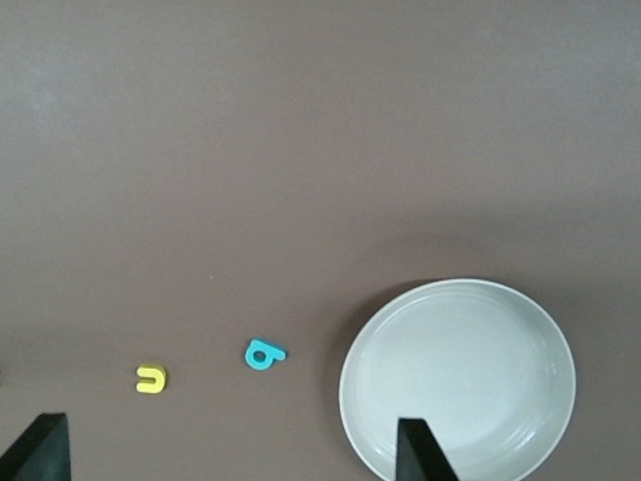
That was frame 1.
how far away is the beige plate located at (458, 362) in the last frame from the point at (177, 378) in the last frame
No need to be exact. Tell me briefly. 24 cm or so.
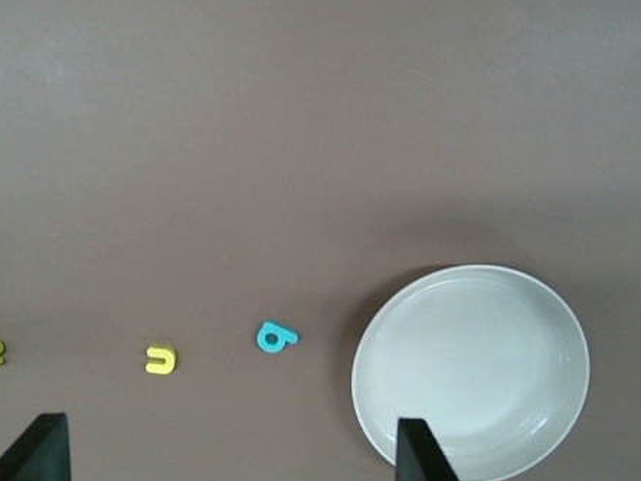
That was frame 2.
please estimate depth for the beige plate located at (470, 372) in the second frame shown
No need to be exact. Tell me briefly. 50 cm.
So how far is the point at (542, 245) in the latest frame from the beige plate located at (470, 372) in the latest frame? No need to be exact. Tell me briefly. Best guess: 12 cm.
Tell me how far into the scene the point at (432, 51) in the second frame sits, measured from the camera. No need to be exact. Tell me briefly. It's 44 cm away.
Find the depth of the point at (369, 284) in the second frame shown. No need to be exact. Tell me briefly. 48 cm or so.
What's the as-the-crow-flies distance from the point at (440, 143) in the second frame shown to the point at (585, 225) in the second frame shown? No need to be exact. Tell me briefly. approx 14 cm
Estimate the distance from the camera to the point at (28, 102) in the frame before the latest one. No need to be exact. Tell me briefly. About 43 cm.
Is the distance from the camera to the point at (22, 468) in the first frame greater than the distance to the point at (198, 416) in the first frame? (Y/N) N
